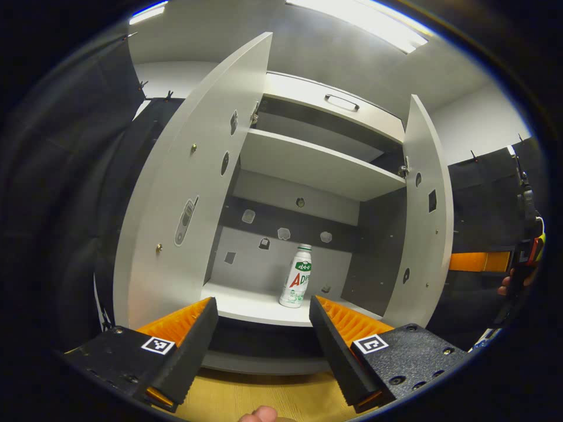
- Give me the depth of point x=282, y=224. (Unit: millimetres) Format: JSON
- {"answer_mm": 636}
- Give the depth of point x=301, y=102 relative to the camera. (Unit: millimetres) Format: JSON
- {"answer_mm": 432}
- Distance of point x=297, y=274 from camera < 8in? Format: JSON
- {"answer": false}
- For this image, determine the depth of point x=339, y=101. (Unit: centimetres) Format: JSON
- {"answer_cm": 45.8}
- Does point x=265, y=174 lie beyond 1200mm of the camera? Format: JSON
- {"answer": false}
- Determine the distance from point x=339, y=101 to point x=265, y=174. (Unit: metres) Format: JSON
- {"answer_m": 0.379}
